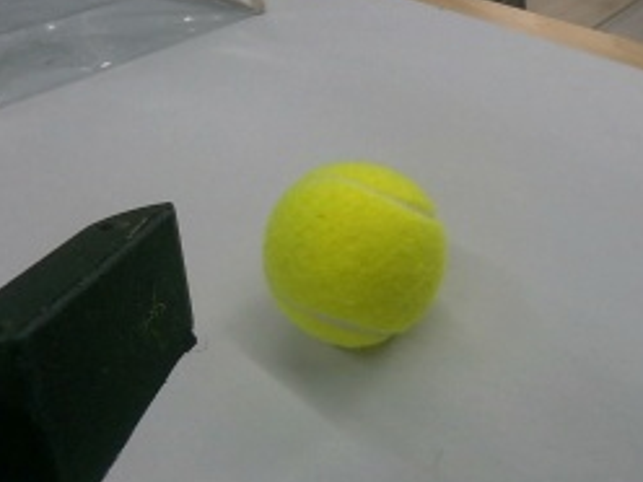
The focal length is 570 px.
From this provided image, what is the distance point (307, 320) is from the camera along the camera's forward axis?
7.36 inches

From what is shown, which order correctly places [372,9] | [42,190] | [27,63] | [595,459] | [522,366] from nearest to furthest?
[595,459] < [522,366] < [42,190] < [27,63] < [372,9]

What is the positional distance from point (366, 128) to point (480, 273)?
13.1 cm

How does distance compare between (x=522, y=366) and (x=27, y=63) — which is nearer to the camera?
(x=522, y=366)

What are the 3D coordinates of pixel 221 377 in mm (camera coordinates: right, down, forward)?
(-35, 49, 211)

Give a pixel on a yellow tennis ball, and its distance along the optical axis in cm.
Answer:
(359, 252), 17.4 cm

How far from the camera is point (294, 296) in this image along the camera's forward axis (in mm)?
184

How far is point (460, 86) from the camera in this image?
36.4 centimetres

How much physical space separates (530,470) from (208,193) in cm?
19.8

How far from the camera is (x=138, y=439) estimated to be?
7.71 inches

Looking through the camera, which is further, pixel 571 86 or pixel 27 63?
pixel 27 63

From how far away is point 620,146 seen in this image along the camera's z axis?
30.1 centimetres

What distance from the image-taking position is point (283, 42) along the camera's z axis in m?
0.43

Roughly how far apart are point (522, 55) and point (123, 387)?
39.3cm

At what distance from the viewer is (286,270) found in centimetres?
18.3

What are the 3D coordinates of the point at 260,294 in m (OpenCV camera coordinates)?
(-0.024, 0.022, 0.240)

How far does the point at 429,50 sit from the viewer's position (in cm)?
40.8

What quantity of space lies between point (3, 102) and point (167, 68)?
0.10 m
